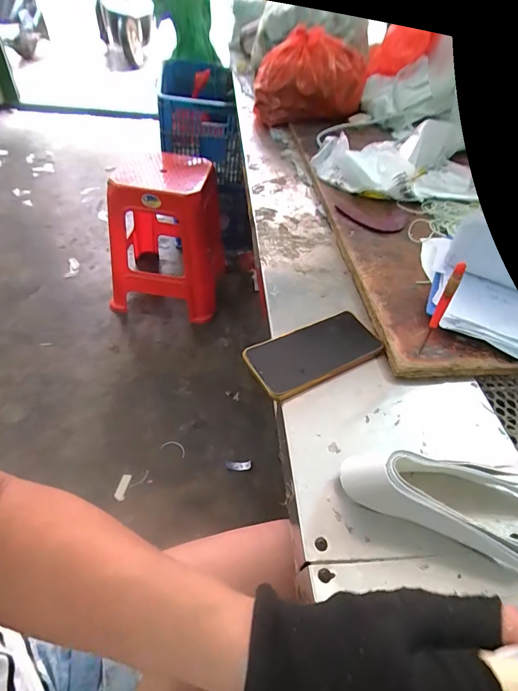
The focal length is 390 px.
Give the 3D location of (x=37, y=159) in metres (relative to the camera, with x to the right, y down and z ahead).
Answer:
(-1.339, -1.125, 2.357)

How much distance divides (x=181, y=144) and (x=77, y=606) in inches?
60.91

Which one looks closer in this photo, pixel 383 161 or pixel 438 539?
pixel 438 539

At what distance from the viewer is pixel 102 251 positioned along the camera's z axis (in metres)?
1.720

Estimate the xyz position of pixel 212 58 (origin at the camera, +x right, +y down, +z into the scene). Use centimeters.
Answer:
(-19.8, -122.0, 165.4)

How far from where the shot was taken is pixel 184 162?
1.295 meters

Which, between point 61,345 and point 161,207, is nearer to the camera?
point 161,207

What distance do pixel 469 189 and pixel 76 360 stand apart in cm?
125.6

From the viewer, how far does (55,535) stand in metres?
0.217

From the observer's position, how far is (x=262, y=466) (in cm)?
111.8

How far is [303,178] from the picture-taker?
784mm

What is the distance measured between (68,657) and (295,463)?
257mm

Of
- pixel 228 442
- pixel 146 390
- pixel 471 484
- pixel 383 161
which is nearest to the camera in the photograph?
pixel 471 484

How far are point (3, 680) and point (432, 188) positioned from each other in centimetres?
88.2

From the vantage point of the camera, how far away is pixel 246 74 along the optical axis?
1242 millimetres

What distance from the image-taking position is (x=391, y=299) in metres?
0.518

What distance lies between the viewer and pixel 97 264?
1.716 m

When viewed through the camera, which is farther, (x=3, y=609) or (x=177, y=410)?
(x=177, y=410)

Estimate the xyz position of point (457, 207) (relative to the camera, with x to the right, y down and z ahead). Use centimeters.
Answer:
(35.9, -24.8, 70.3)

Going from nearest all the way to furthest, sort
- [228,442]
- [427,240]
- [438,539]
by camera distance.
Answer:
[438,539] → [427,240] → [228,442]

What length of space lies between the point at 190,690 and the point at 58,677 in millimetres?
115

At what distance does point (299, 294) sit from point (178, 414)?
2.574ft

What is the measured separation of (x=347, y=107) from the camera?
954mm
